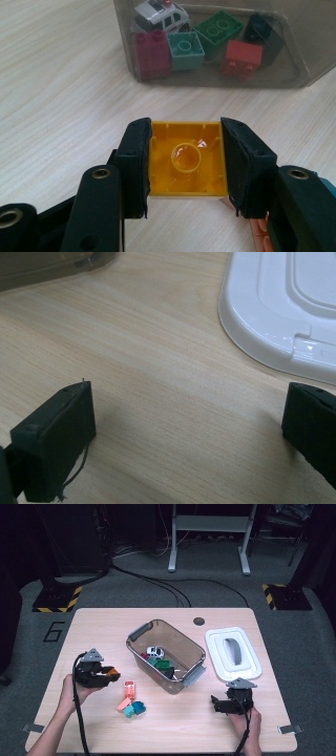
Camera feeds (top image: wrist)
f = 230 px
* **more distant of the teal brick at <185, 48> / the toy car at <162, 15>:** the teal brick
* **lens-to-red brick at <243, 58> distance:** 18.9 centimeters
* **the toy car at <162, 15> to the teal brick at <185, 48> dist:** 3.6 centimeters
